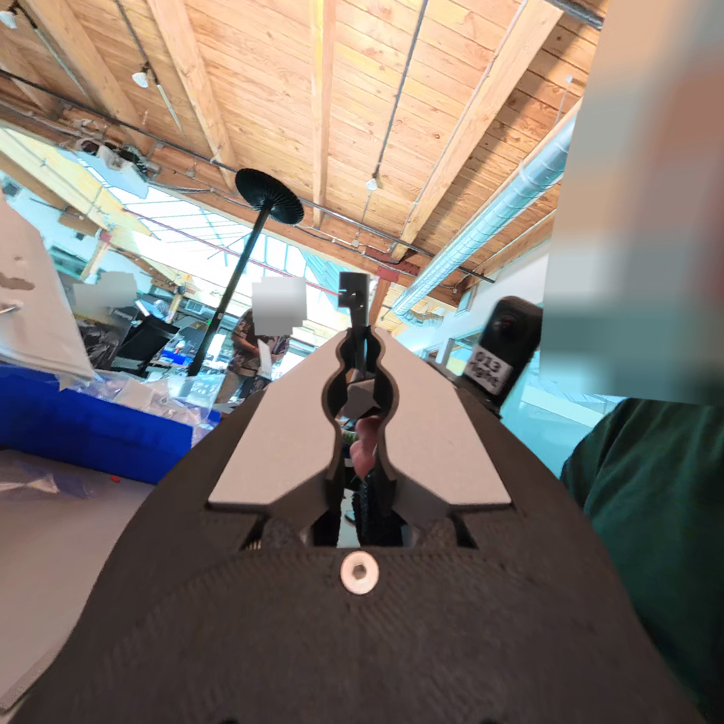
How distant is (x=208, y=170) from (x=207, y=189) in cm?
29.1

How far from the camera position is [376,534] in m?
0.150

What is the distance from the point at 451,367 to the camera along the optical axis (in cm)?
463.3

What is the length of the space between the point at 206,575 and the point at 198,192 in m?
5.430

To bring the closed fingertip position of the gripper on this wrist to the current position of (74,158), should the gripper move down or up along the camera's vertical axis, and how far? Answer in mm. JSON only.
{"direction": "up", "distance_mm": 2768}

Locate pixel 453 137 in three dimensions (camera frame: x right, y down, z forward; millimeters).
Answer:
(799, -1966, 2664)

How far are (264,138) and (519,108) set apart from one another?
8.810ft

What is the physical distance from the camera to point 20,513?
310mm

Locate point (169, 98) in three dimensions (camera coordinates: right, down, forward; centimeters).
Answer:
(-216.1, -295.6, 340.4)

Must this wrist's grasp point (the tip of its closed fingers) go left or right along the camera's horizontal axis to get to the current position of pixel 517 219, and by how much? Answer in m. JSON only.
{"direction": "right", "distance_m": 1.682}

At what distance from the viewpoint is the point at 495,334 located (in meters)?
0.253

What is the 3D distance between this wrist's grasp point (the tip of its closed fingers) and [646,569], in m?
0.314

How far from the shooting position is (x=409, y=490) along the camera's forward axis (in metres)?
0.068

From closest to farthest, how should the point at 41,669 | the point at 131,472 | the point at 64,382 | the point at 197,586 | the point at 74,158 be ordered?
the point at 197,586 < the point at 41,669 < the point at 64,382 < the point at 131,472 < the point at 74,158

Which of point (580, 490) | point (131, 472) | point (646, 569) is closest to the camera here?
point (646, 569)

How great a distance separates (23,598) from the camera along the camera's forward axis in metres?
0.227

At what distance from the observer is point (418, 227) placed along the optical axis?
3626mm

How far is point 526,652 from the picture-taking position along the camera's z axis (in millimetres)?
41

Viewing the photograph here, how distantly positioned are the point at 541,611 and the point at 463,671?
0.048 ft

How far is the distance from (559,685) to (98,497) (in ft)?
1.693

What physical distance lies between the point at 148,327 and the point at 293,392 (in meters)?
2.510

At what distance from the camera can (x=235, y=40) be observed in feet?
8.354

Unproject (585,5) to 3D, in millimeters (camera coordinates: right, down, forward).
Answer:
(1225, -1953, 1662)

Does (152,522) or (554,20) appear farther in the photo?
(554,20)

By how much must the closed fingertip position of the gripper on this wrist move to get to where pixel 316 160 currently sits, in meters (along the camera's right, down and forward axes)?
(-0.476, -2.075, 3.004)

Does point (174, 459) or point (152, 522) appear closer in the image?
point (152, 522)

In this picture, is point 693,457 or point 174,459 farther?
point 174,459
